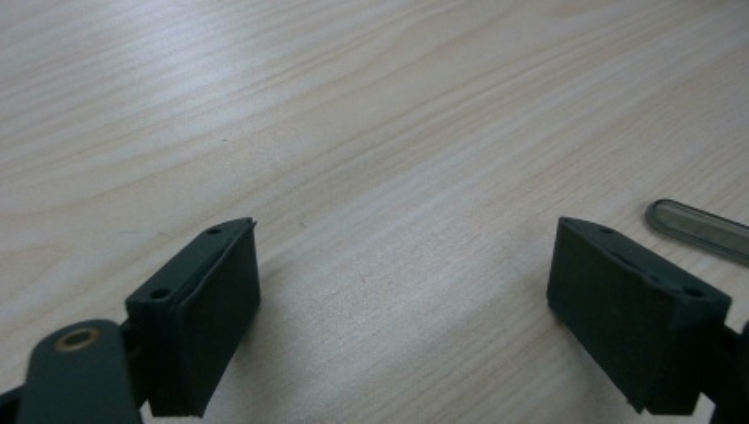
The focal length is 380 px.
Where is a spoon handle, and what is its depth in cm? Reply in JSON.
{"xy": [698, 230], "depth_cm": 11.3}
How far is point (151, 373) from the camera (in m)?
0.061
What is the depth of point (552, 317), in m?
0.103
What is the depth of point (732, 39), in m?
0.160
